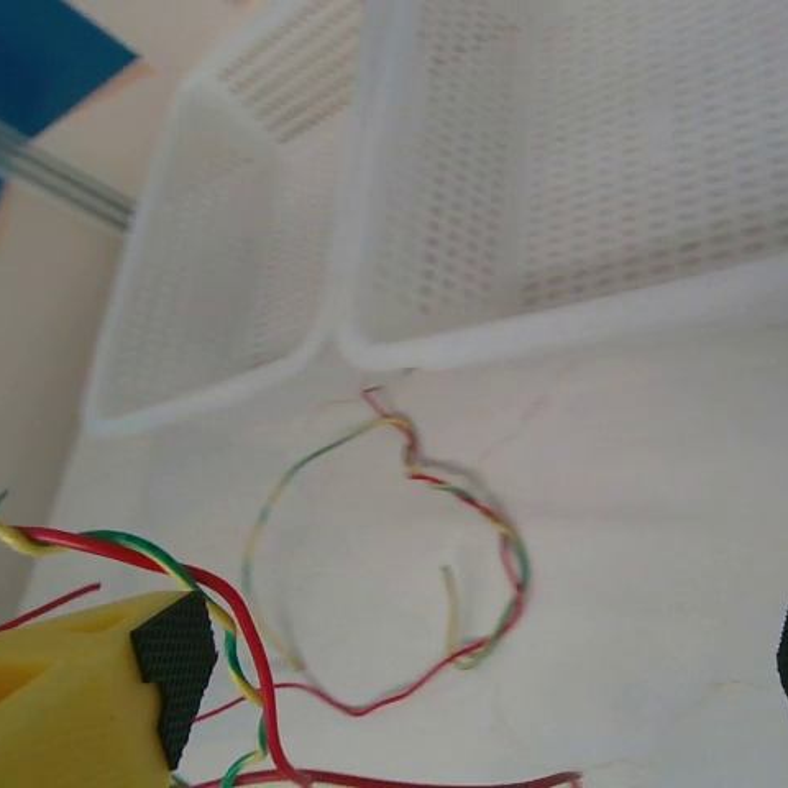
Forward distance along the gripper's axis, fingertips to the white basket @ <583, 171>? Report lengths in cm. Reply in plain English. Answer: It's 34.1 cm.
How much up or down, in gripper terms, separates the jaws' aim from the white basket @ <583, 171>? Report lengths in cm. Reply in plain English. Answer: Jog 1.7 cm up.
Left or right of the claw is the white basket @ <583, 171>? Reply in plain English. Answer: The answer is right.
